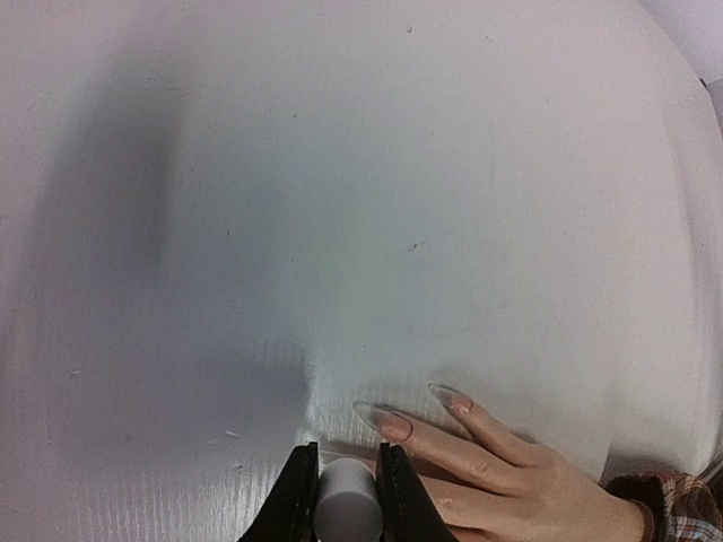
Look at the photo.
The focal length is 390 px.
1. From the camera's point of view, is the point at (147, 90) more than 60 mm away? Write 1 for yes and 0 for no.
1
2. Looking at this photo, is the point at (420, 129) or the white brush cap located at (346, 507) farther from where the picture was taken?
the point at (420, 129)
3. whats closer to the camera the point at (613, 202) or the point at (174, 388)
the point at (174, 388)
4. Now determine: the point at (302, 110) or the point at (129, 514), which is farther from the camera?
the point at (302, 110)
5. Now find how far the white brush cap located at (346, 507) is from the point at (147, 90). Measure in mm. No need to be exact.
151 mm
